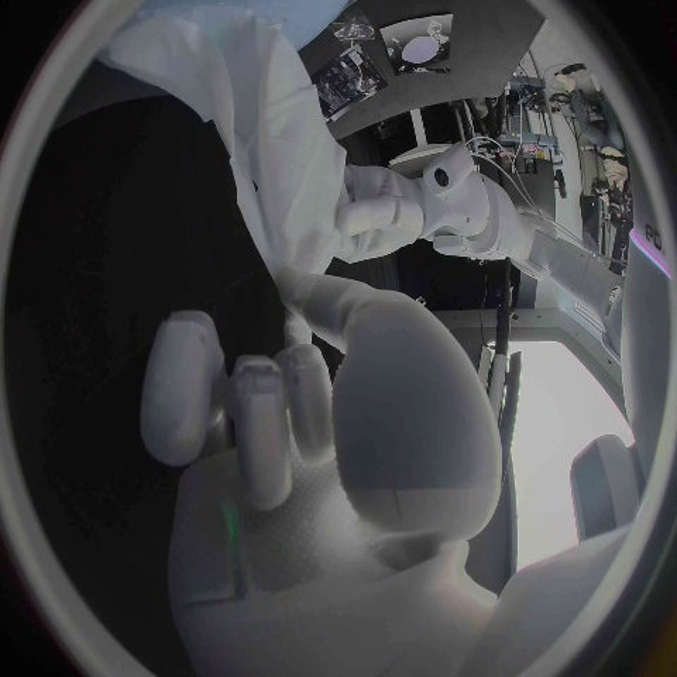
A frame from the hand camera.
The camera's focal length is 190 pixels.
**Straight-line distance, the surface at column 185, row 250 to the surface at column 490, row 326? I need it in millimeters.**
3051 mm

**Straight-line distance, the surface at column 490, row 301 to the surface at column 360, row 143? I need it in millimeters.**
2468 mm

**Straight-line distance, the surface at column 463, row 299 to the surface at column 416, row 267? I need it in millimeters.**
850 mm

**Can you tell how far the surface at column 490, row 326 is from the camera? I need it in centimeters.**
206.4 cm

